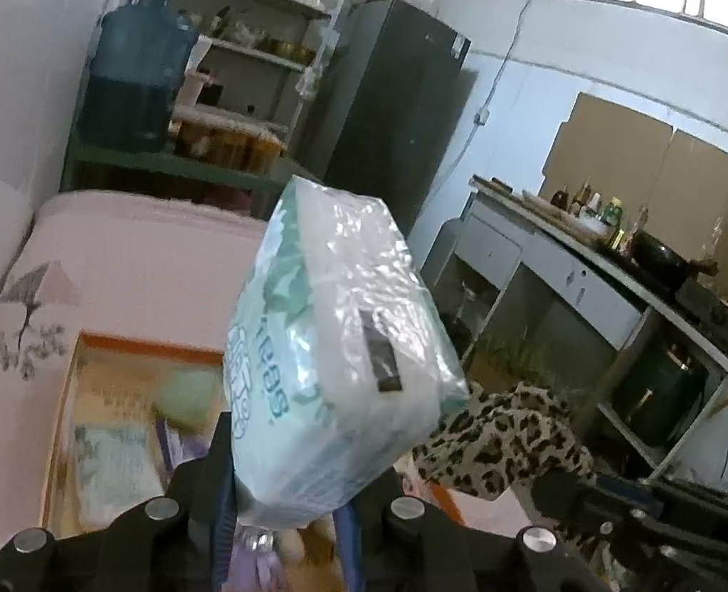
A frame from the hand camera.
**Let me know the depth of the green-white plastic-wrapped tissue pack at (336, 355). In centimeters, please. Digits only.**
6.0

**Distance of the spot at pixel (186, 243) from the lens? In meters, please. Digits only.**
0.597

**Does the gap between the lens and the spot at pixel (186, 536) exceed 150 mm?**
no

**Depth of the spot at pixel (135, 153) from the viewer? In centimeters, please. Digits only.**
97.6

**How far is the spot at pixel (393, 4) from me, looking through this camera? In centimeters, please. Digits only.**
185.8

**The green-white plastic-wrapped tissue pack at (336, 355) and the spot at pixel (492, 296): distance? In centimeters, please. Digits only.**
169.5

